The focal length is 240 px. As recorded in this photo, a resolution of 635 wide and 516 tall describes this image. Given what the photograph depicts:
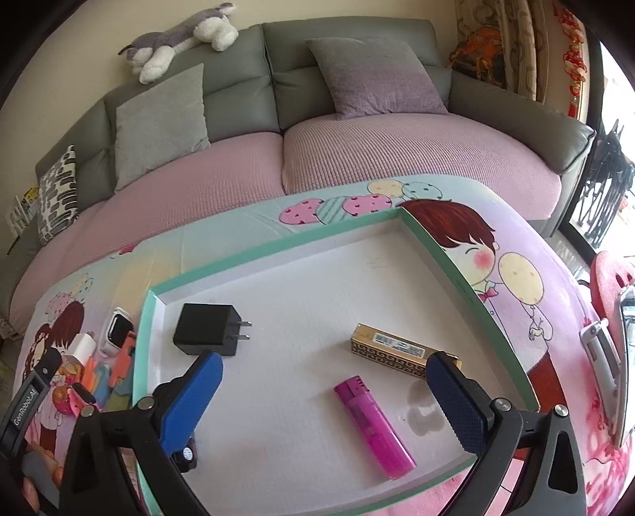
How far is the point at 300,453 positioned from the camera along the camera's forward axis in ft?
0.46

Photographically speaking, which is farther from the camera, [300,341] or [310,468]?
[300,341]

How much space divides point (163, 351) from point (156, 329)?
2.7 centimetres

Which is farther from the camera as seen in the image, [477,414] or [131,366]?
[131,366]

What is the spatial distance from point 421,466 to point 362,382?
0.08m

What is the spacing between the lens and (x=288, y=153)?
0.55 meters

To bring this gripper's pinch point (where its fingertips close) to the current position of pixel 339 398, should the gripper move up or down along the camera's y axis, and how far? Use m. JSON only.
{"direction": "down", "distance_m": 0.049}

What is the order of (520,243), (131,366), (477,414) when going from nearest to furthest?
(477,414)
(131,366)
(520,243)

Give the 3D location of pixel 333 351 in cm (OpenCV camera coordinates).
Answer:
(0.9, 5.6, 18.7)

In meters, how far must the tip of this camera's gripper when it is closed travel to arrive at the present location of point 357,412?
0.06

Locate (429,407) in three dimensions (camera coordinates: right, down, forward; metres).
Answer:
(0.077, 0.091, 0.146)

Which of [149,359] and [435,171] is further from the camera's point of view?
[435,171]

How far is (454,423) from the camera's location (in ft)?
0.24

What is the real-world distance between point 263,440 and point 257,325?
0.10 m

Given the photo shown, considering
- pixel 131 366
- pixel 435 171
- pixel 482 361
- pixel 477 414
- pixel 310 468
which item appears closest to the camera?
pixel 477 414

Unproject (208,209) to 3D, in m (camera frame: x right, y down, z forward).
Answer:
(-0.206, -0.129, 0.396)

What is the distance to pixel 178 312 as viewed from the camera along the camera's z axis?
0.763ft

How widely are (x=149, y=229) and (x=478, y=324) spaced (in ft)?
1.76

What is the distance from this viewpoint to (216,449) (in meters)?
0.14

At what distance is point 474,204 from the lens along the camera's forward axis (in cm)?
27.7

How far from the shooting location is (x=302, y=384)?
0.17m

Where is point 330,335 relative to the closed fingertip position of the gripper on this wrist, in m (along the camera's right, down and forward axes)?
(0.005, 0.009, 0.066)

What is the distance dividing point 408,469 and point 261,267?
0.728 ft

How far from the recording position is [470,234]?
9.45 inches

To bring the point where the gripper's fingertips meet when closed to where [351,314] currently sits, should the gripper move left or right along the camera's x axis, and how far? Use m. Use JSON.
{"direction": "right", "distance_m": 0.024}

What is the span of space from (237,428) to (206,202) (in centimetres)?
39.7

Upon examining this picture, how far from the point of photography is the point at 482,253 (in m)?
0.22
